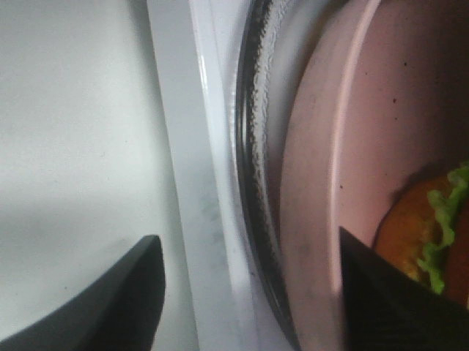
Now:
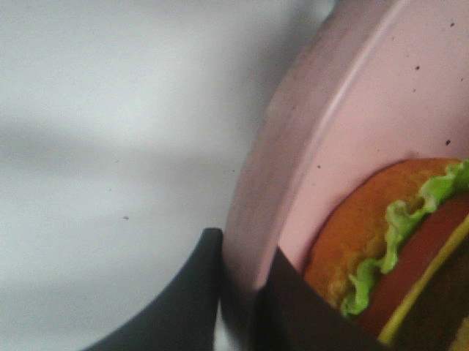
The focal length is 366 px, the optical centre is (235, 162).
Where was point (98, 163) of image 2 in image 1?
out of view
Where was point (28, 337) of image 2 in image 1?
out of view
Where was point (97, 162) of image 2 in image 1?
out of view
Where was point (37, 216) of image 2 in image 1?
out of view
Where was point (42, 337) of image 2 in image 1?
out of view
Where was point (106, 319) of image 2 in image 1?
out of view
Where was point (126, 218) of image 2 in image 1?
out of view
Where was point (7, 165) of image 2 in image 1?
out of view
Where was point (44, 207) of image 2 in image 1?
out of view
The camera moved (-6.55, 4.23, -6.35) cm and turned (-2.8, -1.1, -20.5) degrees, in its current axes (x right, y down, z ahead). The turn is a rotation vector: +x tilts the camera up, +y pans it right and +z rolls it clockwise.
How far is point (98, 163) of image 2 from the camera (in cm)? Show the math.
In image 1: out of view, so can't triangulate
Estimated depth ≈ 15.8 cm
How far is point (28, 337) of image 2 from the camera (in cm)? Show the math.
In image 1: out of view, so can't triangulate
Estimated depth ≈ 16.3 cm
